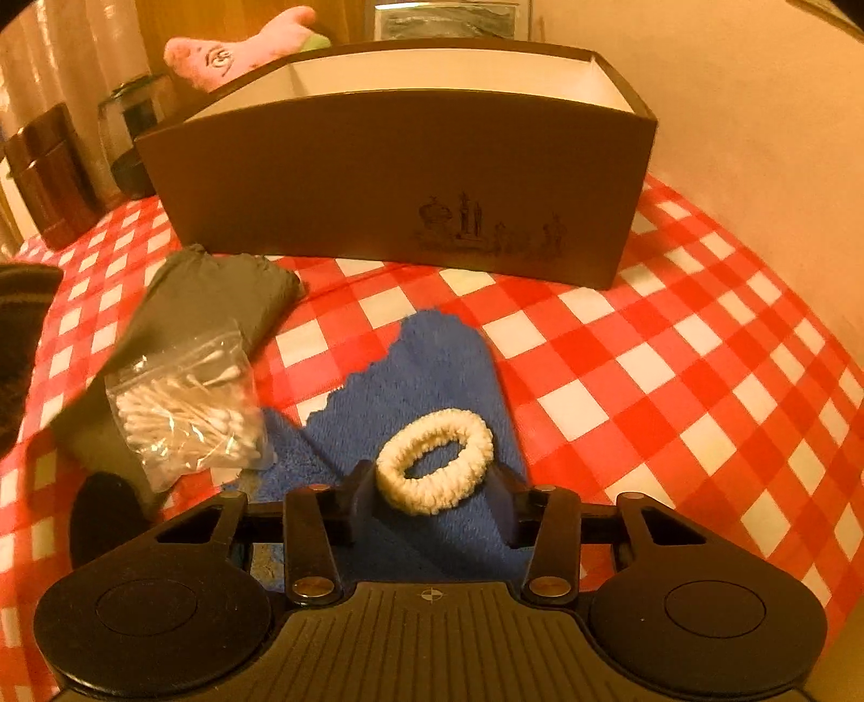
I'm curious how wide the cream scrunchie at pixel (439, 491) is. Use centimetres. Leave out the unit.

5.0

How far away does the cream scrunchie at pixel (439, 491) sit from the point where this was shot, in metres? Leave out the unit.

0.151

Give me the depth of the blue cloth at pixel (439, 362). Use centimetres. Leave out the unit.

19.6

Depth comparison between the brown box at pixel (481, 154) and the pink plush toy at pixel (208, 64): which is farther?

pink plush toy

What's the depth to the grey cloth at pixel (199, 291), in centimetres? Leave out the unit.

24.9

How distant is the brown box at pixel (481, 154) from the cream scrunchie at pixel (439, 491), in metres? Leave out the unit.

0.163

